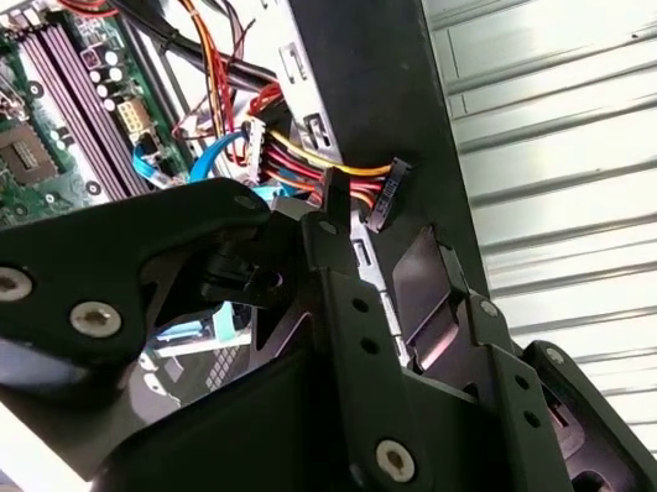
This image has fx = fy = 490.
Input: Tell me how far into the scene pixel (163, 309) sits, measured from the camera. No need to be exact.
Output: 10 centimetres
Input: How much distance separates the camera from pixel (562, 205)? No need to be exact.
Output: 33 centimetres
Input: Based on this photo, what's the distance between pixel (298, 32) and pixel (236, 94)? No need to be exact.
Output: 16 centimetres
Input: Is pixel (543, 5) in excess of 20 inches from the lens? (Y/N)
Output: N
